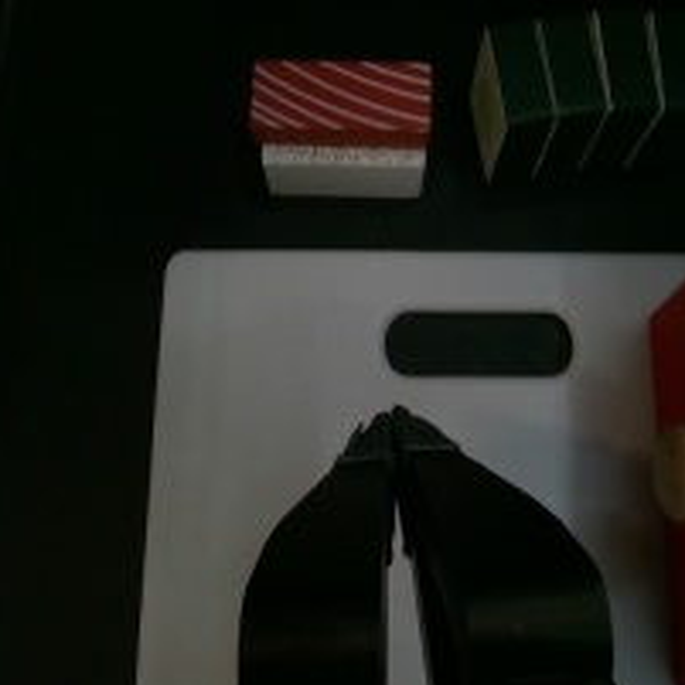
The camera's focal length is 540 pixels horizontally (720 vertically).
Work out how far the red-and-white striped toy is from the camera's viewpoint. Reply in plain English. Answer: That's 23.0 cm.
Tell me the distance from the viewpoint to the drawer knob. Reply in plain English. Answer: I don't see any drawer knob in this image.
